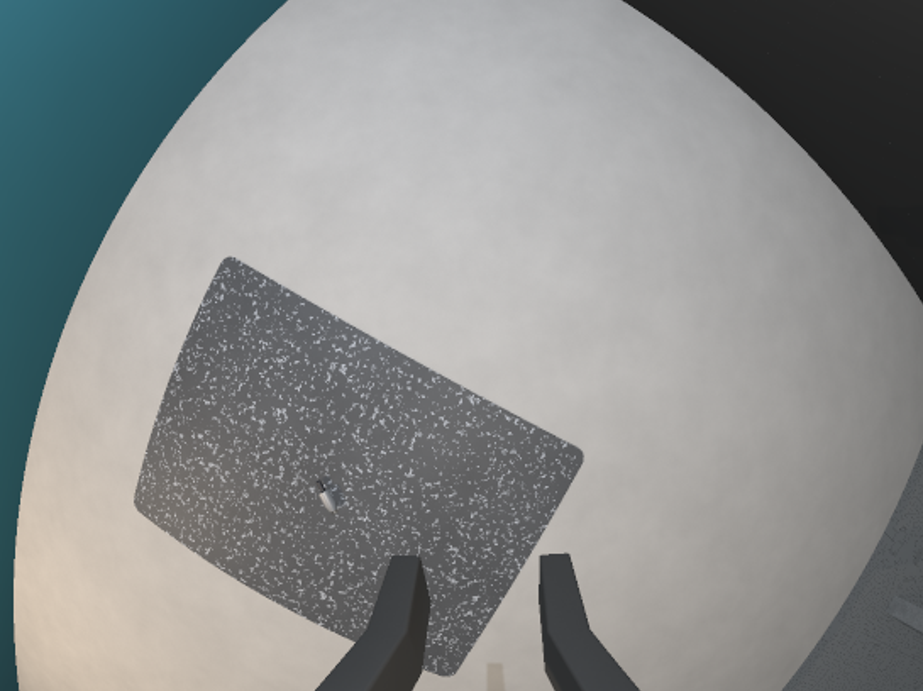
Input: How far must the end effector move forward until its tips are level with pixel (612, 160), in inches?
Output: 14.9 inches
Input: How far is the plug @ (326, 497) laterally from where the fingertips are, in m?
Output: left by 0.162 meters
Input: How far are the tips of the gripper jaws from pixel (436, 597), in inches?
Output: 13.2 inches
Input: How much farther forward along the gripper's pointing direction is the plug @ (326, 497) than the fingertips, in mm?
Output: 216 millimeters
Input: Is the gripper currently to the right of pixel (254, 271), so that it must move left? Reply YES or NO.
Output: YES
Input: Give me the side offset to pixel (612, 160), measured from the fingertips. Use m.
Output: right by 0.120 meters
